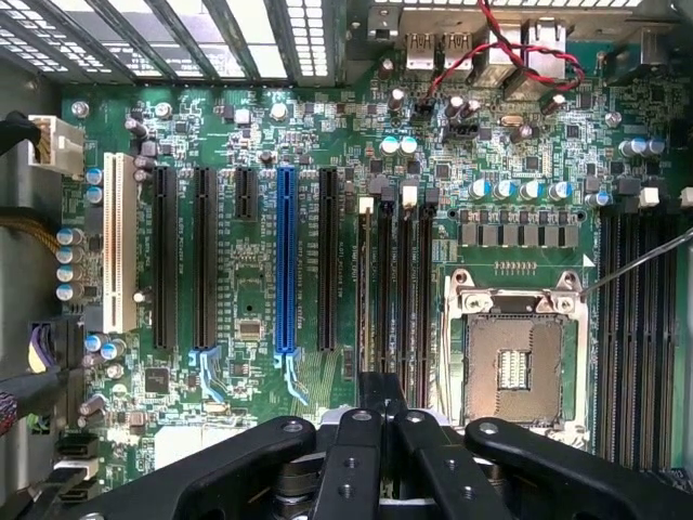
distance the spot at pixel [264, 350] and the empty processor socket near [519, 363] 0.130 meters
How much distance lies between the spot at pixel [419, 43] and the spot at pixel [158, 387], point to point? 0.212 meters
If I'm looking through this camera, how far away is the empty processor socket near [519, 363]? 0.218 meters
